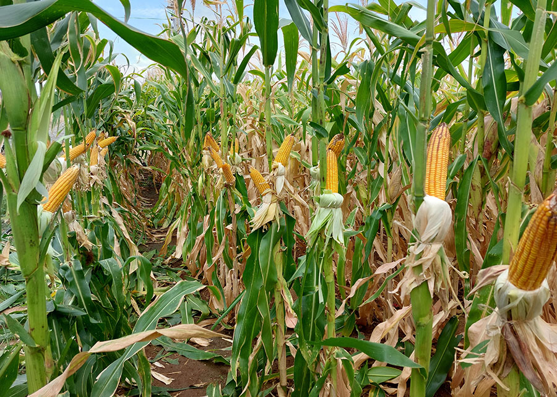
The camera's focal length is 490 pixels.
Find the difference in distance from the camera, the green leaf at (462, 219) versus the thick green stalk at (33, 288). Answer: Approx. 336 mm.
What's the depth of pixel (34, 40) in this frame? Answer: Approx. 929 mm.
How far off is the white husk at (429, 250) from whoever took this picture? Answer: Approx. 908 mm.
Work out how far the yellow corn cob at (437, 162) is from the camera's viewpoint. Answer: Approx. 911 mm.
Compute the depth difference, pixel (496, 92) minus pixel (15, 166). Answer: Approx. 198 mm.
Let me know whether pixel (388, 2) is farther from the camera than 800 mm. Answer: Yes.
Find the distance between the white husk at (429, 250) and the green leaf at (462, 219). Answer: Approx. 425 mm.
